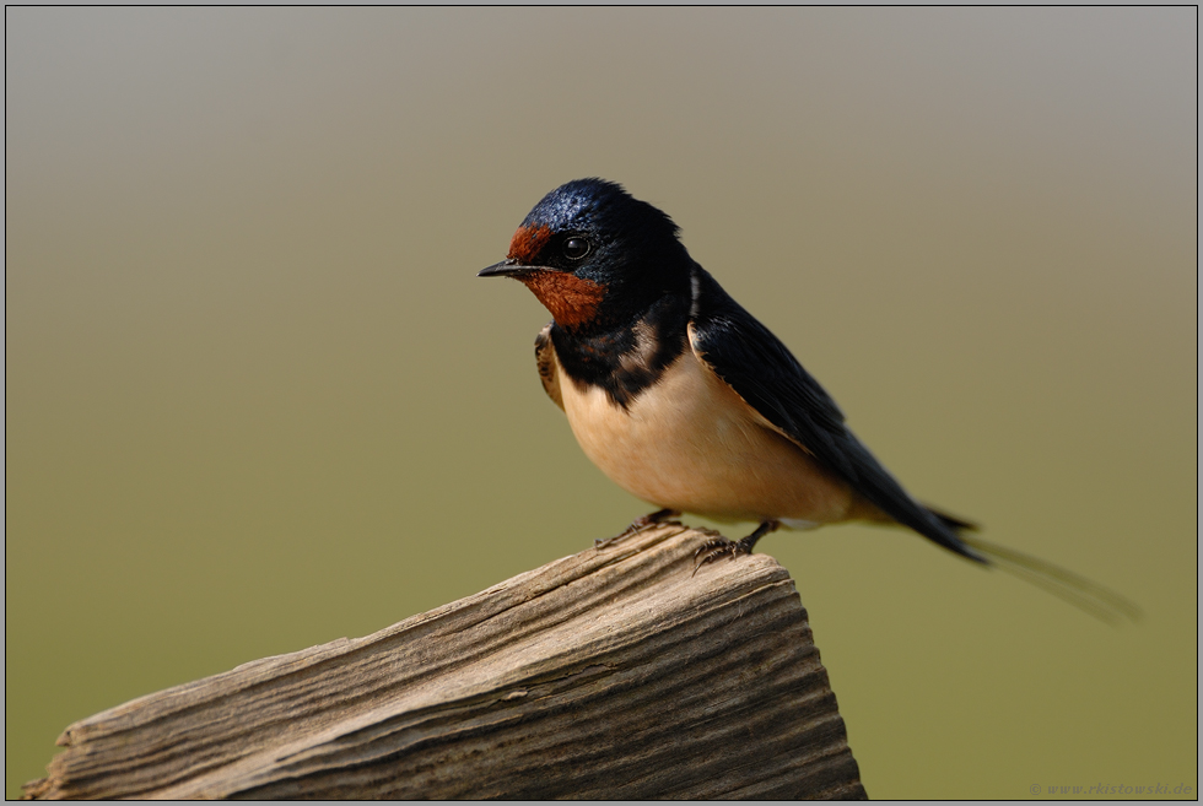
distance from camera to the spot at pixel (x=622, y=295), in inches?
9.7
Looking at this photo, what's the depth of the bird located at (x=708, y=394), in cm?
24.3
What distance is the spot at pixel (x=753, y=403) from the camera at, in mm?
244
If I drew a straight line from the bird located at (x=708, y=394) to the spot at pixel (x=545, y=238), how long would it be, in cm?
4.4
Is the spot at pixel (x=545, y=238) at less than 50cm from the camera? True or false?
True
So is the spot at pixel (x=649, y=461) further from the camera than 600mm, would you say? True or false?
False
